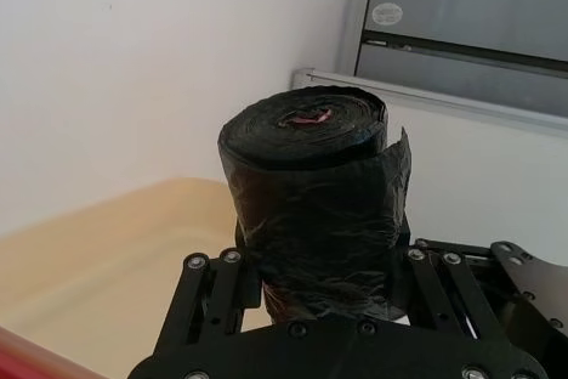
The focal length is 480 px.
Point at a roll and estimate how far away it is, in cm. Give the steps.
Location: (318, 182)
Edge pixels: (235, 206), (405, 200)
Size in the image = √((405 - 235)² + (206 - 200)²) = 170 px
Actual size ≈ 5.4 cm
Depth = focal length · actual size / size in the image = 480 · 5.4 / 170 = 15.2 cm
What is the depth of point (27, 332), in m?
0.42
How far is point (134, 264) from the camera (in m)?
0.56
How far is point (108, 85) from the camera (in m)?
0.47
